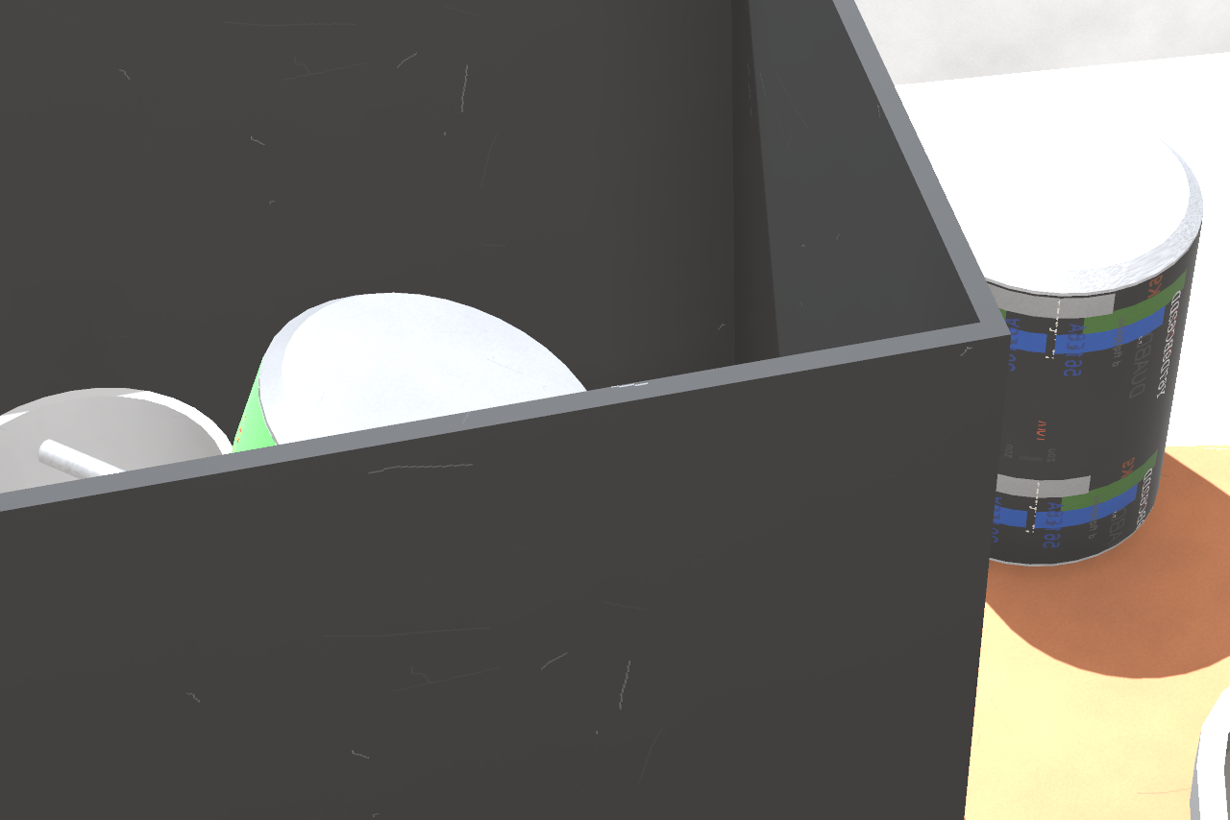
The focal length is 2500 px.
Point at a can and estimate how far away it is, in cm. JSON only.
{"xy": [1077, 314], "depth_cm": 62.2}
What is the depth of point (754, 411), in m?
0.443
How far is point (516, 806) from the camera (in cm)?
50.9
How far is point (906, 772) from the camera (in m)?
0.529
